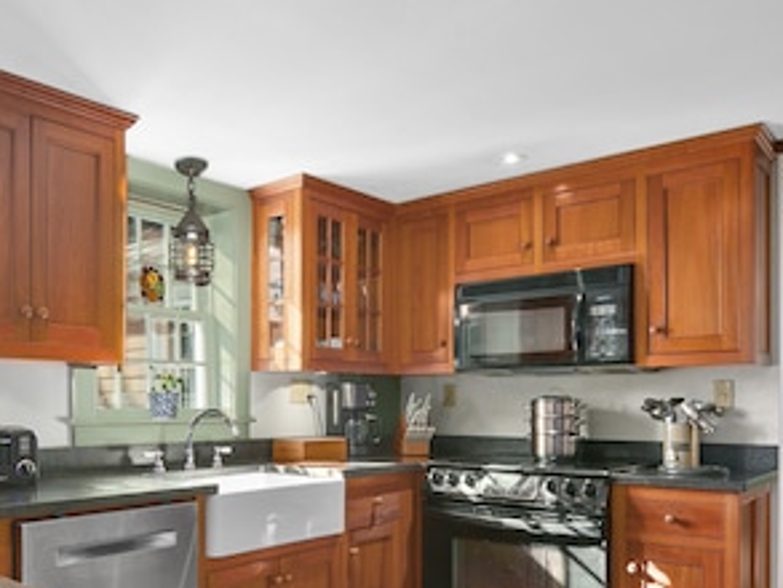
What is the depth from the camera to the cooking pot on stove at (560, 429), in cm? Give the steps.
Edges: (557, 394), (557, 463)
Real size across the line of sight ≈ 31.3 cm
Size in pixels = 463 - 394 = 69 px
Focal length ≈ 770 px
Distance from the camera = focal length × real size / size in pixels = 770 × 31.3 / 69 = 349.3 cm
